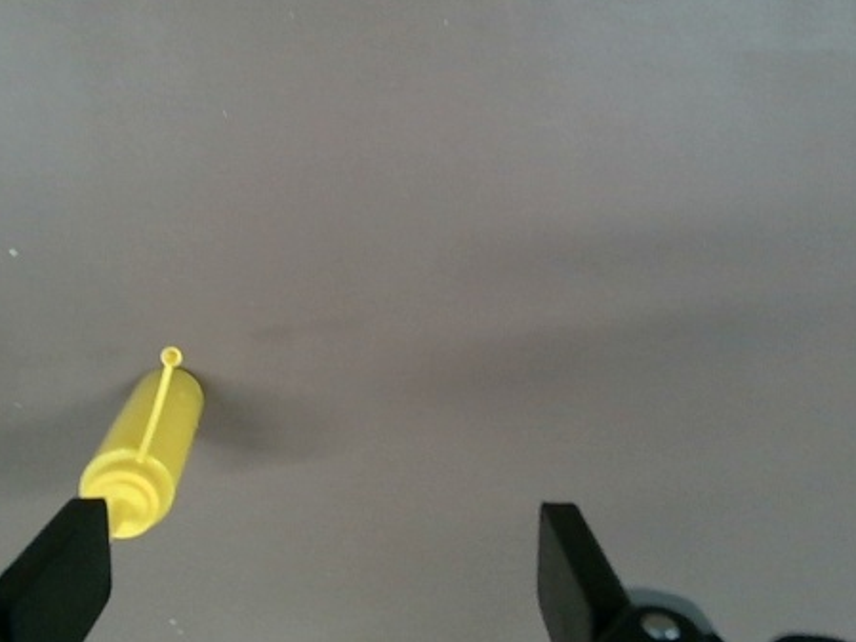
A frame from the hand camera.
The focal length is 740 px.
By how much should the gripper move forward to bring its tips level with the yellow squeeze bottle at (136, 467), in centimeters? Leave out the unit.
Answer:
20.1
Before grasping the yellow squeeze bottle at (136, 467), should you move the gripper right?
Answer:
no
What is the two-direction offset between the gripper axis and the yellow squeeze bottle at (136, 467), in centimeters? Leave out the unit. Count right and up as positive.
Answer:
-11.0, -7.3
